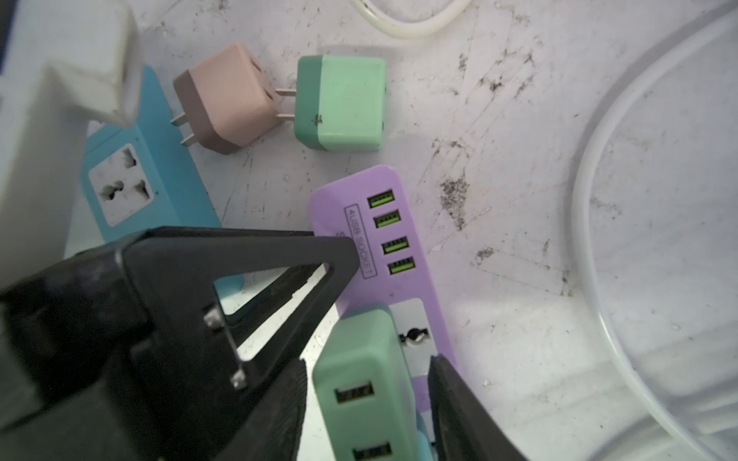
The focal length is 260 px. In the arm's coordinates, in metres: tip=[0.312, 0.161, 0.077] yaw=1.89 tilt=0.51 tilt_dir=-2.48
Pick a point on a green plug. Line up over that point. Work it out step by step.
Green plug: at (359, 398)
Where the gripper would land: (361, 371)
Gap right in the picture ≈ 0.002 m
Gap up in the picture ≈ -0.001 m
Picture right, in the arm's axes = (cos(yaw), sin(yaw)) = (cos(1.89), sin(1.89)) = (-0.314, 0.949)
Picture up, in the arm's axes = (-sin(yaw), cos(yaw)) = (-0.949, -0.314)
Move = gap right × picture right + gap up × picture up = 0.002 × (-0.314, 0.949) + (-0.001) × (-0.949, -0.314) = (0.000, 0.002) m
Goal = tip + move = (0.312, 0.161) + (0.000, 0.002) = (0.312, 0.163) m
Length of the move = √(0.000² + 0.002²) = 0.002 m
Already lined up (within 0.02 m)? 0.002 < 0.02, so yes
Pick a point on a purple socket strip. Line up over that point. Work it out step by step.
Purple socket strip: at (403, 291)
Where the gripper would land: (361, 371)
Gap right in the picture ≈ 0.014 m
Gap up in the picture ≈ 0.021 m
Picture right, in the arm's axes = (cos(yaw), sin(yaw)) = (cos(1.89), sin(1.89)) = (-0.314, 0.949)
Picture up, in the arm's axes = (-sin(yaw), cos(yaw)) = (-0.949, -0.314)
Move = gap right × picture right + gap up × picture up = 0.014 × (-0.314, 0.949) + 0.021 × (-0.949, -0.314) = (-0.024, 0.007) m
Goal = tip + move = (0.312, 0.161) + (-0.024, 0.007) = (0.288, 0.168) m
Length of the move = √((-0.024)² + 0.007²) = 0.025 m
Already lined up (within 0.02 m)? 0.025 ≥ 0.02, so no
